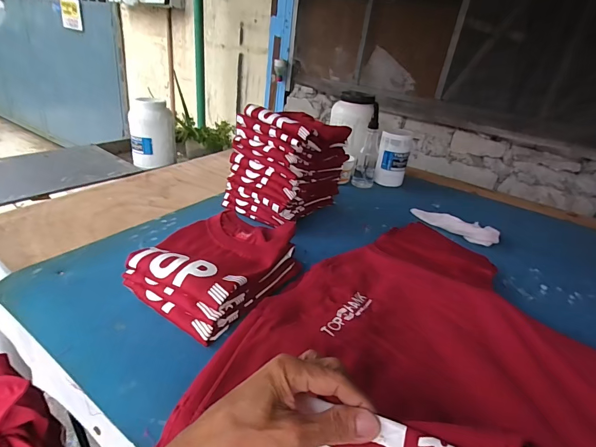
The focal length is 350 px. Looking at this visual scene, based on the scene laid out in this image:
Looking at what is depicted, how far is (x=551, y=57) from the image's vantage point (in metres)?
1.233

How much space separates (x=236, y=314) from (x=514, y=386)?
387mm

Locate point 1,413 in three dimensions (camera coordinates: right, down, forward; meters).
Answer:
(-0.506, 0.323, 0.579)

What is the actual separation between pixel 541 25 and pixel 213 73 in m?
1.644

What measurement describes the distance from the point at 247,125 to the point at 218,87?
152.6 centimetres

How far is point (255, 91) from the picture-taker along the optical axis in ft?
6.610

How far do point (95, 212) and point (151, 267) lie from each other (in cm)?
40.0

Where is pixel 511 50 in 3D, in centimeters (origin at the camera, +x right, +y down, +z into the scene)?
(76.8, -62.3, 129.7)

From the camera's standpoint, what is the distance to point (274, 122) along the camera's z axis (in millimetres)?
779

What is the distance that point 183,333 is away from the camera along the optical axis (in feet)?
1.653

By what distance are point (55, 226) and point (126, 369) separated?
458 mm

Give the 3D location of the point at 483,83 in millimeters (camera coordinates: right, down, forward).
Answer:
(700, -530, 1359)

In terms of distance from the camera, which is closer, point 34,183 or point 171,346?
point 171,346

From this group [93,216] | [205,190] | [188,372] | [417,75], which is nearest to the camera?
[188,372]

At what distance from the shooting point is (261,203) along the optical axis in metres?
0.816

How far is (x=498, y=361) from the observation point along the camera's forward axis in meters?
0.506

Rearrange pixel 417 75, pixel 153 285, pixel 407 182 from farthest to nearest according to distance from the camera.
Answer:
pixel 417 75 → pixel 407 182 → pixel 153 285

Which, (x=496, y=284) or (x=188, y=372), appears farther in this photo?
(x=496, y=284)

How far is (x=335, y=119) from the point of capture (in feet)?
3.828

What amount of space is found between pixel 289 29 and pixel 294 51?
4.09 inches

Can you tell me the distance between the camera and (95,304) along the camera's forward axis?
1.778 feet

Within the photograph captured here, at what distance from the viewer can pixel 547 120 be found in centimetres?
125.7
